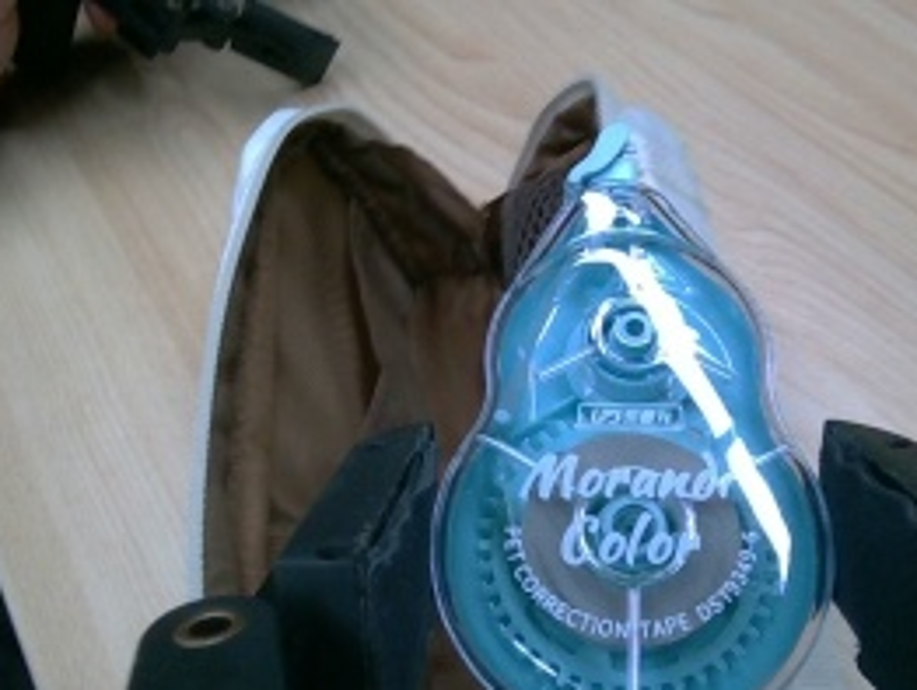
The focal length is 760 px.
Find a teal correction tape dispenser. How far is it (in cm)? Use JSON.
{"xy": [631, 541], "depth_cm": 7.9}
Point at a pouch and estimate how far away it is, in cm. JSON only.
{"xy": [369, 264], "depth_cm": 22.6}
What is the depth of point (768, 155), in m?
0.300
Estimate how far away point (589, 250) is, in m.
0.095
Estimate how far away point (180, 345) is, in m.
0.280
